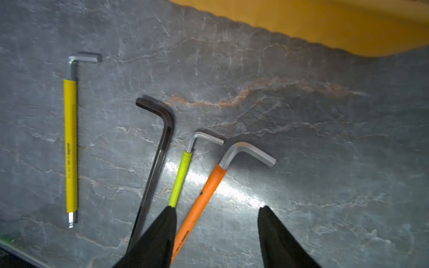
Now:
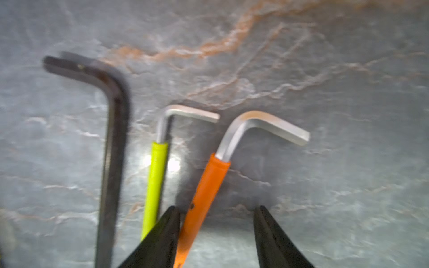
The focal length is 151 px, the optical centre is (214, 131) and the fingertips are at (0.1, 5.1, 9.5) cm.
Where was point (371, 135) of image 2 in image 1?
[318, 168]
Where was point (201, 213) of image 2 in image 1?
[205, 199]
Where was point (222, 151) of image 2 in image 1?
[222, 163]
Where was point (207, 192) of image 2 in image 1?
[211, 186]
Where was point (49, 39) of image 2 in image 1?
[139, 88]
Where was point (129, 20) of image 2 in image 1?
[182, 84]
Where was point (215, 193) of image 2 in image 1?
[215, 189]
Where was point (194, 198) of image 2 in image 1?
[203, 189]
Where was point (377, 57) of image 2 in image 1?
[321, 121]
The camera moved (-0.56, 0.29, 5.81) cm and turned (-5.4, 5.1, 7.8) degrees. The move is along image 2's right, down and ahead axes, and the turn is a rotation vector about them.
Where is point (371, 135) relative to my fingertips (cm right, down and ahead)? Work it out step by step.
Same point in image 1: (318, 168)
Lens distortion: small
Without the rotation = (318, 168) rotated by (5.4, -5.1, -7.8) degrees = (301, 139)
Disparity in x = 301 - 371 = -70 px
Pixels from centre = 301 - 214 = 87 px
Depth = (focal length * move right - pixels from centre * move ahead) / disparity = (151 * (-0.56) - 87 * 5.81) / (-70) = (-84.56 - 505.47) / (-70) = -590.03 / (-70) = 8.4 cm
Right of the camera = (x - centre x) * depth / focal length = (371 - 214) * 8.4 / 151 = 8.7 cm
Down from the camera = (y - centre y) * depth / focal length = (135 - 131) * 8.4 / 151 = 0.2 cm
Offset = (right, down, depth) - fingertips = (8.7, 0.2, 8.4) - (0.1, 5.1, 9.5) = (8.6, -4.9, -1.1) cm
Is that point where the fingertips would close? no
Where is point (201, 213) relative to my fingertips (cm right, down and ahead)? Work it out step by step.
Same point in image 1: (205, 199)
Lens distortion: small
Without the rotation = (205, 199) rotated by (5.4, -5.1, -7.8) degrees = (200, 184)
Disparity in y = 184 - 213 = -29 px
Pixels from centre = 184 - 131 = 53 px
Depth = (focal length * move down - pixels from centre * move ahead) / disparity = (151 * 0.29 - 53 * 5.81) / (-29) = (43.79 - 307.93) / (-29) = -264.14 / (-29) = 9.1 cm
Right of the camera: about -0.8 cm
Down from the camera: about 4.6 cm
Offset = (right, down, depth) - fingertips = (-0.8, 4.6, 9.1) - (0.1, 5.1, 9.5) = (-0.9, -0.5, -0.4) cm
Is that point where the fingertips would close? yes
